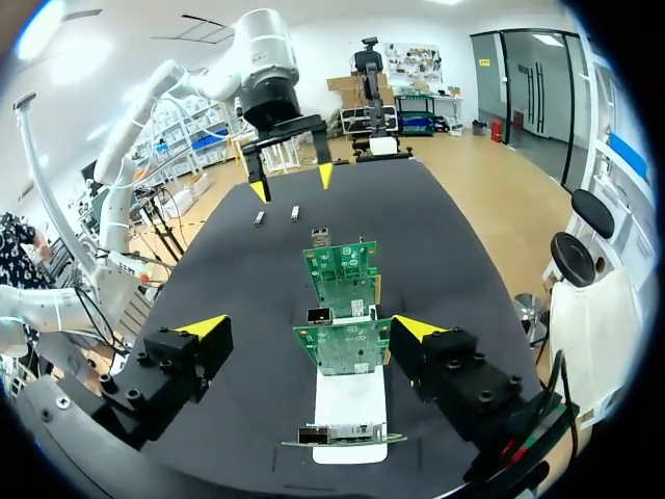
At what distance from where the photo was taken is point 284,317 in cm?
31.1

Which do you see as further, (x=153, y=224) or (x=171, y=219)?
(x=171, y=219)

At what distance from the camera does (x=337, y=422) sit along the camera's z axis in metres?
0.18

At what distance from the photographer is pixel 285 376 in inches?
9.34

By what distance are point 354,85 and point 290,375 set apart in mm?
3671

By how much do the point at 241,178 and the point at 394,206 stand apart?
123.63 inches

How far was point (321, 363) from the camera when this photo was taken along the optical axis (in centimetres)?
17.7

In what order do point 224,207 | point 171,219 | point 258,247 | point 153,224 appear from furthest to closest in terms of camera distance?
point 171,219
point 153,224
point 224,207
point 258,247

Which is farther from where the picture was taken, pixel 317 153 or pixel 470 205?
pixel 470 205

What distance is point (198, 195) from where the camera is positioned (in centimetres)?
307.4

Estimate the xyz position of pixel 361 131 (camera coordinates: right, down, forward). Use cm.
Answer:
(64.4, -170.8, 302.4)

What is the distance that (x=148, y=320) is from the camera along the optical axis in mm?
344

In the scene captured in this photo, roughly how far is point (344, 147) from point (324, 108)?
94.8 centimetres

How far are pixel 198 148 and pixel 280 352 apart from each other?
4892 millimetres

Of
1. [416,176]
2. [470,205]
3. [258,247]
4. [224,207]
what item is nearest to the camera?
[258,247]

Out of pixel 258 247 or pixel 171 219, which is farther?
pixel 171 219

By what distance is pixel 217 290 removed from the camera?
14.93 inches

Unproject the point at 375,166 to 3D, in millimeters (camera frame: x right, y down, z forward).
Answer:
(178, -239, 646)

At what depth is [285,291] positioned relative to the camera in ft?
1.15

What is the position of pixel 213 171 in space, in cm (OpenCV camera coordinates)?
(-221.0, -150.3, 405.5)

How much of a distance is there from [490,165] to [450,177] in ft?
2.82

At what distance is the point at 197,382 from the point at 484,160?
3339 millimetres

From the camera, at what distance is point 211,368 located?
76 millimetres
